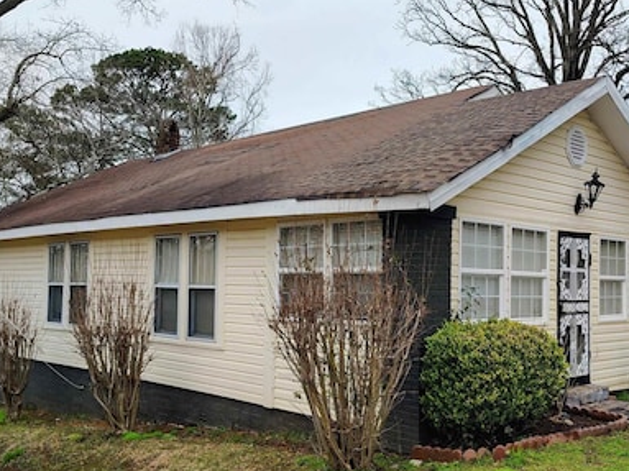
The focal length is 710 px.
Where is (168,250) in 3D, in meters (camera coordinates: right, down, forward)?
(-2.17, 0.22, 10.70)

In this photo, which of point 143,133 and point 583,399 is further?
point 143,133

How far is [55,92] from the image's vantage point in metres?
27.8

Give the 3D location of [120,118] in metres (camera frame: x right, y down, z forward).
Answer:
(-7.78, -4.69, 29.19)

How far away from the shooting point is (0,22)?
62.8ft

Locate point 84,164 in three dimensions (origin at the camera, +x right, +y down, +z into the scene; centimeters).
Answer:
(-888, -273, 2813)

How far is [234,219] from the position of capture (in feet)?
29.5

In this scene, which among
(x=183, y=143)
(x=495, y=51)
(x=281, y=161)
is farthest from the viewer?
(x=183, y=143)

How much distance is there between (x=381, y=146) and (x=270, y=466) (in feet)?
14.4

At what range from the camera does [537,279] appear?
9.14 m

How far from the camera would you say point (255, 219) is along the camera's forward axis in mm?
9005

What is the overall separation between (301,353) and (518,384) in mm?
2346

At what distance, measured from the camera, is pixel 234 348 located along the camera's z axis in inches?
370

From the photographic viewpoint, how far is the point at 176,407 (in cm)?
1043

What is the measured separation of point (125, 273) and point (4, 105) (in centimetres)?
957

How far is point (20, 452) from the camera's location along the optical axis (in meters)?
9.40

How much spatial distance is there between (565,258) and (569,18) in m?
16.4

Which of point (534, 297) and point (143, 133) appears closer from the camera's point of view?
point (534, 297)

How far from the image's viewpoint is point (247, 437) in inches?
349

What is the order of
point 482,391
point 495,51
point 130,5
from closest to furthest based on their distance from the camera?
point 482,391 → point 130,5 → point 495,51

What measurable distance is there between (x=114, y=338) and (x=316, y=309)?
4065mm

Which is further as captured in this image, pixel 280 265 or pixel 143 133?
pixel 143 133

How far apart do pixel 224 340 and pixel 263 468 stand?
9.04 ft
